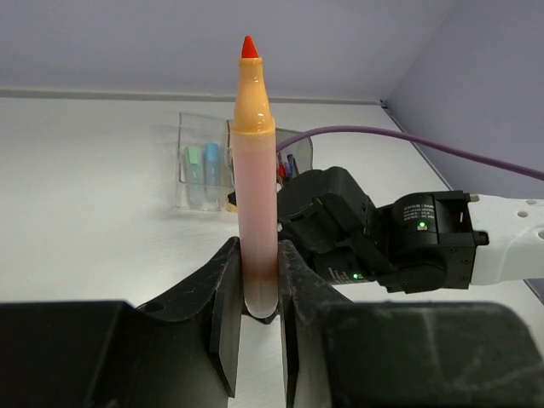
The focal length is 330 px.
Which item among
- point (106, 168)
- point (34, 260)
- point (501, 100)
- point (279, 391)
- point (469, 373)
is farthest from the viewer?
point (501, 100)

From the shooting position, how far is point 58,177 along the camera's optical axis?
475mm

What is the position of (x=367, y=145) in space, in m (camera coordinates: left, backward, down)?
(-0.231, -0.803, -0.141)

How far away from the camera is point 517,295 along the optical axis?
0.661 meters

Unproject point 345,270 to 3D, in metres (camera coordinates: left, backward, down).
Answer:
(-0.069, -0.309, 0.062)

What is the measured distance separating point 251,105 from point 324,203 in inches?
6.99

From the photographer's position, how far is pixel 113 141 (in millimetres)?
548

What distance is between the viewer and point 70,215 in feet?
1.469

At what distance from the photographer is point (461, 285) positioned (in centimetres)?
27.1

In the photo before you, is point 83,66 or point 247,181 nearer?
point 247,181

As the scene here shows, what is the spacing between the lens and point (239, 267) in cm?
10.5

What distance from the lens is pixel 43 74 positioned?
1.841 feet

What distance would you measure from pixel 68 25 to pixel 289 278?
609 millimetres

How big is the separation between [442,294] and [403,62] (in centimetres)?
62.5

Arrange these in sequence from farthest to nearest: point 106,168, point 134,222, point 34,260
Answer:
point 106,168 → point 134,222 → point 34,260

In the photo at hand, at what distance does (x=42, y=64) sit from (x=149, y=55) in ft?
0.560

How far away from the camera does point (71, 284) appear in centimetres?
39.5

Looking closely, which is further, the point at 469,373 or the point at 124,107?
the point at 124,107

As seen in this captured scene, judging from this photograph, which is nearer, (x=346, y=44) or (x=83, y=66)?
(x=83, y=66)

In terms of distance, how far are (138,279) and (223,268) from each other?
0.366 meters

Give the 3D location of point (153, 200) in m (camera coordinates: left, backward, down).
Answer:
(0.179, -0.506, -0.005)

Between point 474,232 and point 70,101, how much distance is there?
0.623 meters

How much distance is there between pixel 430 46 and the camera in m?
0.869
